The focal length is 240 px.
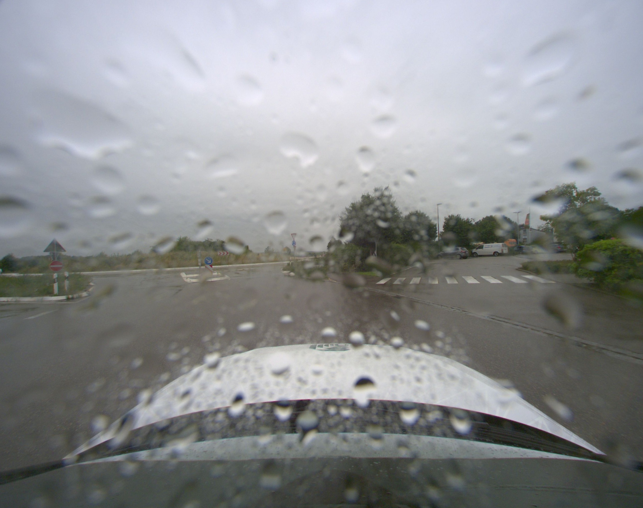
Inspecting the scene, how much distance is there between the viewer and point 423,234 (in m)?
35.0

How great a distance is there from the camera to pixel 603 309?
5.40 meters

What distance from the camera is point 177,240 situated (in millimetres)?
55933

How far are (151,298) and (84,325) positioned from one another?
4.64 metres

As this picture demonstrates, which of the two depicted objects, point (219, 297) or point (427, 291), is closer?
point (427, 291)

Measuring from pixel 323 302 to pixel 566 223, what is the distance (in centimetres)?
1224

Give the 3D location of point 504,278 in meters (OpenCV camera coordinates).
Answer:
(7.74, 1.12, 10.42)

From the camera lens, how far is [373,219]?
16842 mm

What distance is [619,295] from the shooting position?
6.30 metres

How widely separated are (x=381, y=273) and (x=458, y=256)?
19534mm

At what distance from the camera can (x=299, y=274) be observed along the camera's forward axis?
1861 centimetres

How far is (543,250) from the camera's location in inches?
1508

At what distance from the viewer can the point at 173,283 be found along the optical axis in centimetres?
1641

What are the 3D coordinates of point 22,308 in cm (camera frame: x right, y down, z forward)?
(-1581, 288, 1252)

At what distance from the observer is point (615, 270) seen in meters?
6.63

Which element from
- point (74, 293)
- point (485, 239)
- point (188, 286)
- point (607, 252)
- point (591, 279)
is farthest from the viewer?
point (485, 239)

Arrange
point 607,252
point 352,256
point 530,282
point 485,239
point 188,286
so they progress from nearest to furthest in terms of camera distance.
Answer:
point 607,252, point 530,282, point 188,286, point 352,256, point 485,239

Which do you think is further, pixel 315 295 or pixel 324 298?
pixel 315 295

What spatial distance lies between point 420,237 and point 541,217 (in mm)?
23151

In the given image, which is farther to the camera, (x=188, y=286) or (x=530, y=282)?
(x=188, y=286)

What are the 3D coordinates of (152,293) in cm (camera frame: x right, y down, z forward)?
(-886, 205, 1230)

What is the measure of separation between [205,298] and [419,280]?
9766mm

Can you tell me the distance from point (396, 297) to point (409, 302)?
1.19 metres
